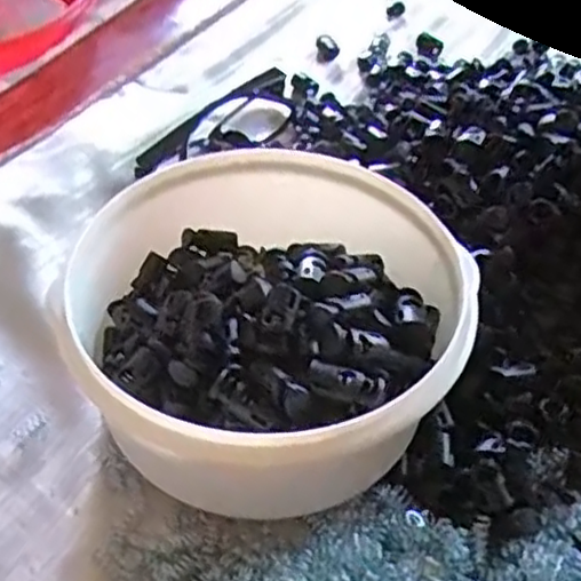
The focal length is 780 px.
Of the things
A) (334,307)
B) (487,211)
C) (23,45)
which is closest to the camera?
(334,307)

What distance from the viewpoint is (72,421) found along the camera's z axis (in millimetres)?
350

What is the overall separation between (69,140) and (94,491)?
245 mm

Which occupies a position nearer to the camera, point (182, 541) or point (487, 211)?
point (182, 541)

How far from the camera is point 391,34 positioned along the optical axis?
617mm

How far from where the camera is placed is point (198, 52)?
1.986ft

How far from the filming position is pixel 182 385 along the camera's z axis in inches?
11.88

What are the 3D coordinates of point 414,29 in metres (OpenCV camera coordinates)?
(0.093, -0.198, 0.625)

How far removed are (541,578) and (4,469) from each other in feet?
0.75

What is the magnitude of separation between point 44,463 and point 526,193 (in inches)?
10.24

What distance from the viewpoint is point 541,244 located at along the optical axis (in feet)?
1.25

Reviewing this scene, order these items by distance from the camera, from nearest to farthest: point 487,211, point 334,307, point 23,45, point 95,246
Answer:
1. point 334,307
2. point 95,246
3. point 487,211
4. point 23,45

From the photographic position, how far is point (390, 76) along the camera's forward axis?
559 mm

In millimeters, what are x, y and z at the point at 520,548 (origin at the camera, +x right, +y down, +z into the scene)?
(89, 100, 302)

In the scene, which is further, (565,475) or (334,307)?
(565,475)

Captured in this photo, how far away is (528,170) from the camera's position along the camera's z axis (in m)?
0.40

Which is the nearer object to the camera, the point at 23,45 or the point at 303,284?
the point at 303,284

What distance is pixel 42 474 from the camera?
33.2 centimetres

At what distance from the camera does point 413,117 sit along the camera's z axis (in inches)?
17.94

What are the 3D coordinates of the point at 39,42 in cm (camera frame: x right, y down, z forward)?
(-19.0, -18.6, 59.0)

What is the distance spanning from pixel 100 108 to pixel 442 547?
0.37 meters

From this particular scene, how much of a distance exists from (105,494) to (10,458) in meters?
0.05

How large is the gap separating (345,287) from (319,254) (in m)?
0.03
